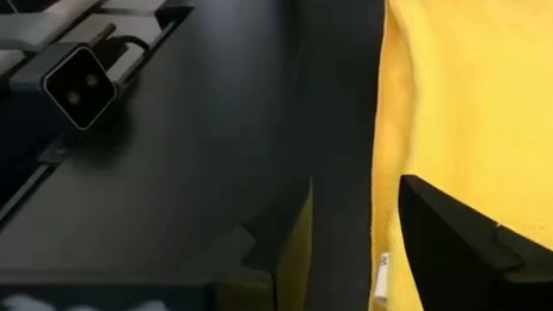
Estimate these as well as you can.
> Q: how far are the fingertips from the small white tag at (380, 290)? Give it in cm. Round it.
8
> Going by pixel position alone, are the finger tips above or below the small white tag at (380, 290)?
above
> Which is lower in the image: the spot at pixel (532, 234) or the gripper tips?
the spot at pixel (532, 234)
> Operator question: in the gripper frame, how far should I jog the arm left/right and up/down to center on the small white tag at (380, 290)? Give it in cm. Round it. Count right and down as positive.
(2, 7)
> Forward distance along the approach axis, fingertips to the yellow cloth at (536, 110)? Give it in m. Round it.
0.12
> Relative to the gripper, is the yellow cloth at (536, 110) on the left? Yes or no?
no
